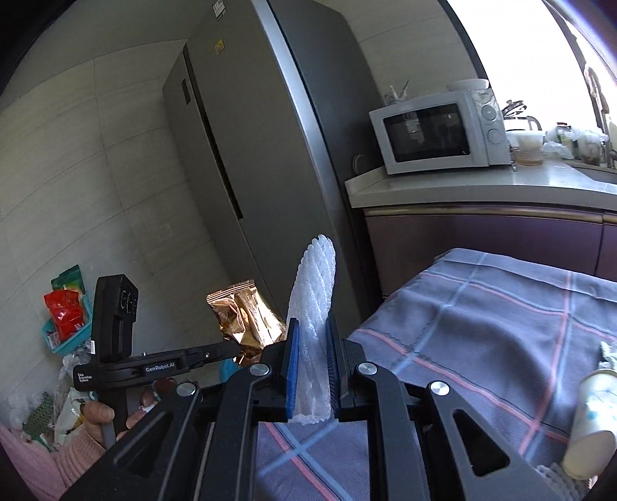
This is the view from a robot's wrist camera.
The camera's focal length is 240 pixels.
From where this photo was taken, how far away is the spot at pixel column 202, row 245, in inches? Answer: Maybe 50.9in.
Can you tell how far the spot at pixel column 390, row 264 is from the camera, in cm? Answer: Roughly 71.3cm.
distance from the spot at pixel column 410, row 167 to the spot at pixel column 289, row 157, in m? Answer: Best guess: 0.400m.
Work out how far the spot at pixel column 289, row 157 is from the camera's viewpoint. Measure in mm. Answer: Its depth is about 631mm.
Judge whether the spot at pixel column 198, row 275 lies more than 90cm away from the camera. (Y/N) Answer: Y
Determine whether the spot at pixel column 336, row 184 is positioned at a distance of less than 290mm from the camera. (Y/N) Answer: N
